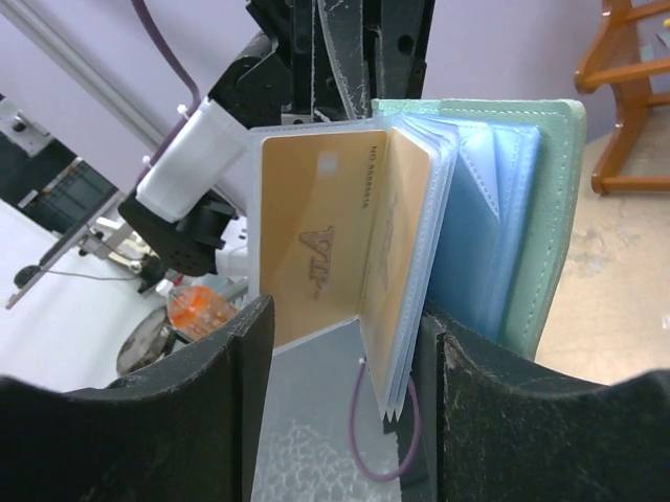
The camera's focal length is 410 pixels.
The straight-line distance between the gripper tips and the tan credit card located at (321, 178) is four centimetres.
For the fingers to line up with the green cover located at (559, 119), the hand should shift five centimetres to the right.
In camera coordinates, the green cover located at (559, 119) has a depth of ten centimetres.
